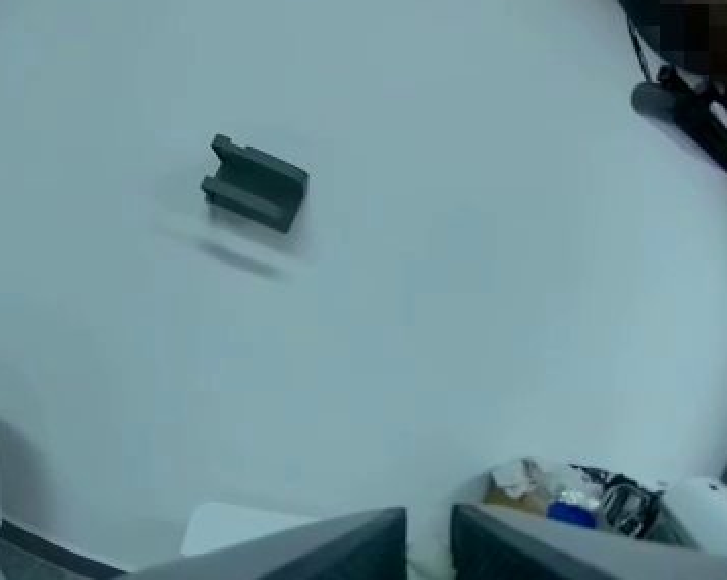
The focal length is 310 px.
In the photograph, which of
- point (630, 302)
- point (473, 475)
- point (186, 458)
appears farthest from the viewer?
point (630, 302)

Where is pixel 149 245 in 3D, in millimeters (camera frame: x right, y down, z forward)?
(-408, -98, 559)

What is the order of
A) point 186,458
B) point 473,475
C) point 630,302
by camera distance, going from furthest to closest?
point 630,302, point 473,475, point 186,458

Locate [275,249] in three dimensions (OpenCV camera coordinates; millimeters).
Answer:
(-167, -80, 601)

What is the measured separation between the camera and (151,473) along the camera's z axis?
55.2 centimetres

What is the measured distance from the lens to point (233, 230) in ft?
1.926

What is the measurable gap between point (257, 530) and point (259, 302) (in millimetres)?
425

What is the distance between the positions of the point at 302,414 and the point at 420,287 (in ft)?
1.203

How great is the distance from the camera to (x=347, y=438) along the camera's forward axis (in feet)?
2.061

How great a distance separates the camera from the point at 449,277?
658 mm

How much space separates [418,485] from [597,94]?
1.249m

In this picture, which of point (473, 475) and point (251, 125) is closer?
point (251, 125)

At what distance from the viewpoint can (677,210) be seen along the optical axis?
80.4 centimetres

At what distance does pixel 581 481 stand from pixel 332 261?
885mm

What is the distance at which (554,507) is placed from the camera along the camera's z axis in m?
0.509

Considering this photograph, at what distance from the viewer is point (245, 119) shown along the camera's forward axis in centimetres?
58.1

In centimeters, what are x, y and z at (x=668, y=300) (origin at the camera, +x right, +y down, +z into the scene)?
(110.5, -2.2, 80.5)

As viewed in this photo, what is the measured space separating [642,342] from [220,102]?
1.356 m

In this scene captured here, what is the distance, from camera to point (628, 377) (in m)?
0.779

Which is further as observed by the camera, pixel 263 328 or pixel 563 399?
pixel 563 399

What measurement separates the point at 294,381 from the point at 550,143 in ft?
2.776

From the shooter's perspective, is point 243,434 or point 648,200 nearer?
point 243,434

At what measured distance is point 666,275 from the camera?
798 millimetres
